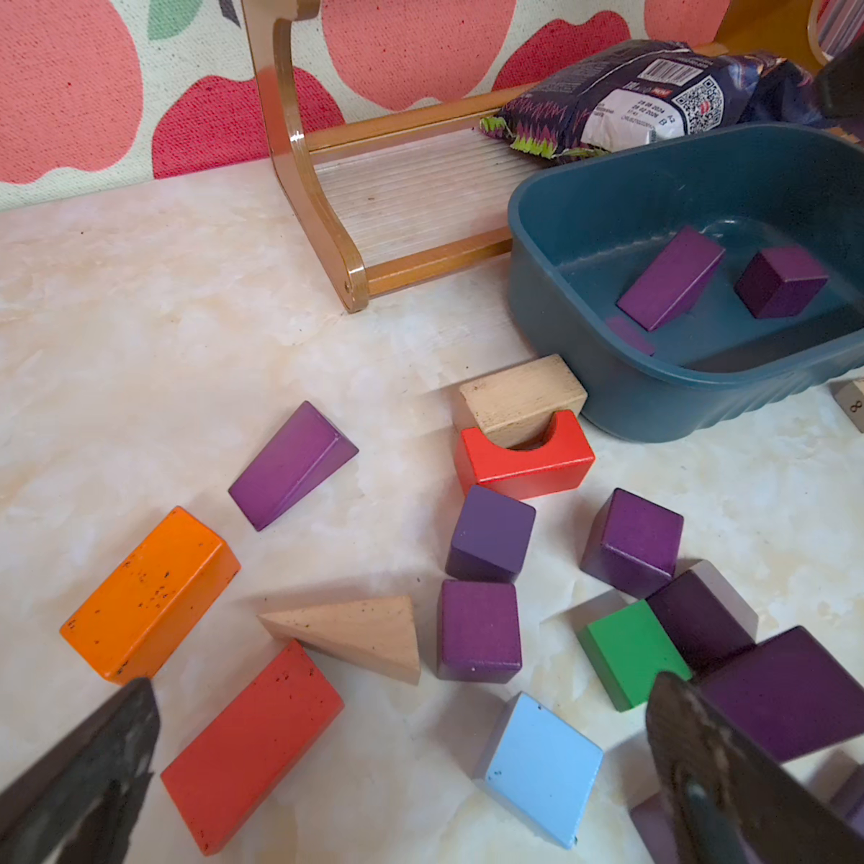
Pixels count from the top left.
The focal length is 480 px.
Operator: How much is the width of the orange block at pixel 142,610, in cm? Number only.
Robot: 3.8
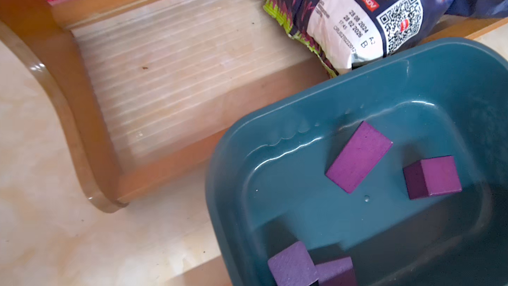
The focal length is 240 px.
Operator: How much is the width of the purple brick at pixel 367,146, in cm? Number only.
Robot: 2.8
